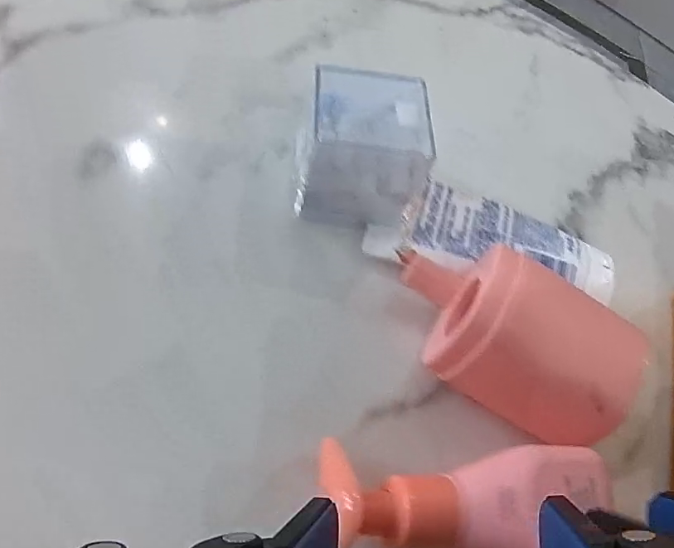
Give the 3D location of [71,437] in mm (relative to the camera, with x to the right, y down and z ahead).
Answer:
(-90, 50, 188)

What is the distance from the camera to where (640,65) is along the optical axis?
137.4cm

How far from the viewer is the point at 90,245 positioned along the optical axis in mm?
224

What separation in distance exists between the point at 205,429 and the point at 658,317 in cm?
25.0

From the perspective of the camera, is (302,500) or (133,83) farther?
(133,83)

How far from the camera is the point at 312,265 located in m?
0.251

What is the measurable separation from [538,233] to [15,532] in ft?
0.796

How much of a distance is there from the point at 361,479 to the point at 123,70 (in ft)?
0.693

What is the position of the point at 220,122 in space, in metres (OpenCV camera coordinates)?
(-0.054, -0.069, 0.274)

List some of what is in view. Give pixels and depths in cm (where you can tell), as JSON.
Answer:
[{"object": "printed white tube", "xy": [507, 235]}, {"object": "clear plastic cube", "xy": [367, 151]}, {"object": "pink pump bottle", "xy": [512, 499], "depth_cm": 18.3}, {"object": "big salmon bottle", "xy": [537, 350], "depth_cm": 20.2}]

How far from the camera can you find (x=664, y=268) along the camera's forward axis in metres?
0.335

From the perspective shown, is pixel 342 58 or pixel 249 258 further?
pixel 342 58

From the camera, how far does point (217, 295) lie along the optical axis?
9.09 inches

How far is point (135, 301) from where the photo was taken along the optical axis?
0.718 feet

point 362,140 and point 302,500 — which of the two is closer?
point 302,500

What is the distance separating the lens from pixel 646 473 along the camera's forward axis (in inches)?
10.03

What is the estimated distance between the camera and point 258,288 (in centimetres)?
23.8

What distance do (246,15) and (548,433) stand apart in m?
0.260
